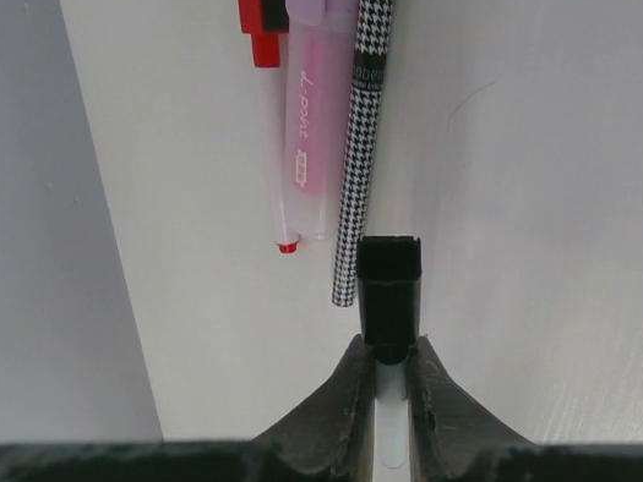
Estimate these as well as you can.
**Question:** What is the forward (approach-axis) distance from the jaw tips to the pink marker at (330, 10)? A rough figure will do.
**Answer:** roughly 80 millimeters

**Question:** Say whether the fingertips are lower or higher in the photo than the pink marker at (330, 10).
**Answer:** lower

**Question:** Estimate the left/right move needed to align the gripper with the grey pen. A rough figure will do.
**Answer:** left by 7 millimeters

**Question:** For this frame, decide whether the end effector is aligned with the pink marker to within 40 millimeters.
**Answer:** no

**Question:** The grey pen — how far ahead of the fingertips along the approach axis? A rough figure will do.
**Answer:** roughly 69 millimeters

